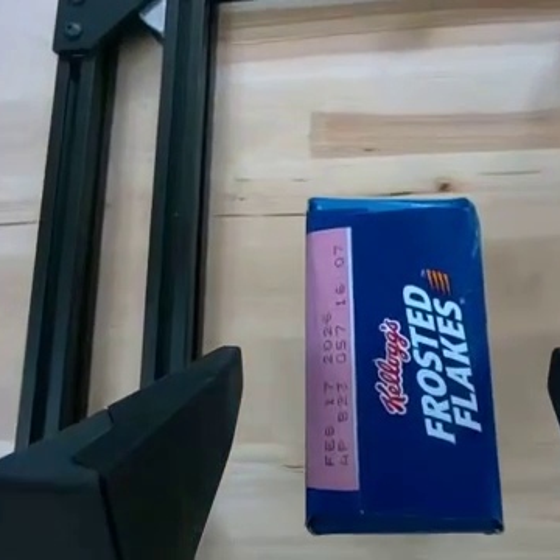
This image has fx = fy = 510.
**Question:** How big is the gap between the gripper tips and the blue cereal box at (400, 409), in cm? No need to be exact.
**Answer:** Around 1 centimeter to the blue cereal box at (400, 409).

